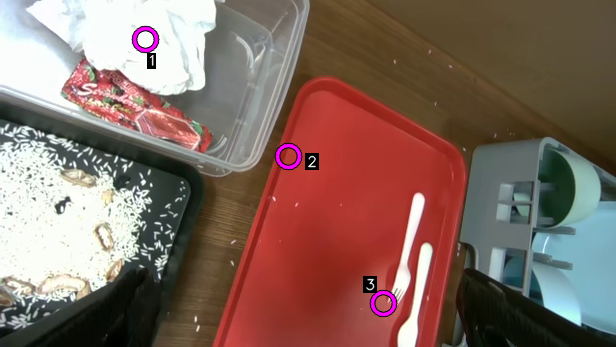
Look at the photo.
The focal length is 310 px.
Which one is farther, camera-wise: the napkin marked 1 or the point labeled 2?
point labeled 2
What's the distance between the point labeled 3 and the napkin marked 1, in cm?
40.6
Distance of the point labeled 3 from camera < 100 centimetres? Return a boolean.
True
